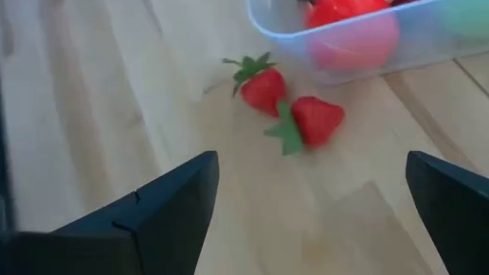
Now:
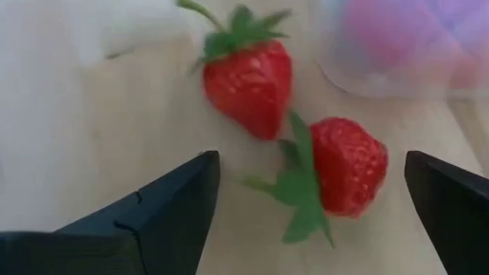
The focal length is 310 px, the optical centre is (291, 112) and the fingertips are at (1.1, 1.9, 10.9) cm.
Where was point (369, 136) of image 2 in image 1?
[325, 103]
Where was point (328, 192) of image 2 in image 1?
[305, 135]
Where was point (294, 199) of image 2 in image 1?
[281, 134]
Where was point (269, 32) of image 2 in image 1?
[267, 64]
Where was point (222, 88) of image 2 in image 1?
[249, 95]
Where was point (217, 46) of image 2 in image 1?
[241, 76]
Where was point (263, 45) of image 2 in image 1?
[264, 71]
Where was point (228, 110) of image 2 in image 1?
[256, 105]
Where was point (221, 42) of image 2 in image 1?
[242, 74]
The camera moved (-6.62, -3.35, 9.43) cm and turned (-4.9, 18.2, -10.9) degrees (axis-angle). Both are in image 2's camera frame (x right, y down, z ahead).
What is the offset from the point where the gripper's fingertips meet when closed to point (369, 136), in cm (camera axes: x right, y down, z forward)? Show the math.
In image 1: (325, 103)
Lens distortion: small
Without the rotation = (325, 103) rotated by (4.9, -18.2, 10.9) degrees = (230, 73)
Parallax in x = 230 − 369 = -139 px
Pixels from centre = 230 − 291 = -61 px
Depth = (focal length × move right − pixels from centre × move ahead) / parallax = (310 × (-6.62) − (-61) × 9.43) / (-139) = (-2052.2 − (-575.23)) / (-139) = -1476.97 / (-139) = 10.6 cm
Right of the camera = (x − centre x) × depth / focal length = (369 − 291) × 10.6 / 310 = 2.7 cm
Down from the camera = (y − centre y) × depth / focal length = (136 − 112) × 10.6 / 310 = 0.8 cm
Offset = (right, down, depth) − fingertips = (2.7, 0.8, 10.6) − (1.1, 1.9, 10.9) = (1.6, -1.1, -0.3) cm
Between the fingers? maybe
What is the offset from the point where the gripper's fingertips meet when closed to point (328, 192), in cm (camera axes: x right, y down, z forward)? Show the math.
In image 1: (305, 135)
Lens distortion: small
Without the rotation = (305, 135) rotated by (4.9, -18.2, 10.9) degrees = (203, 101)
Parallax in x = 203 − 328 = -125 px
Pixels from centre = 203 − 291 = -88 px
Depth = (focal length × move right − pixels from centre × move ahead) / parallax = (310 × (-6.62) − (-88) × 9.43) / (-125) = (-2052.2 − (-829.84)) / (-125) = -1222.36 / (-125) = 9.8 cm
Right of the camera = (x − centre x) × depth / focal length = (328 − 291) × 9.8 / 310 = 1.2 cm
Down from the camera = (y − centre y) × depth / focal length = (192 − 112) × 9.8 / 310 = 2.5 cm
Offset = (right, down, depth) − fingertips = (1.2, 2.5, 9.8) − (1.1, 1.9, 10.9) = (0.1, 0.6, -1.1) cm
Between the fingers? yes
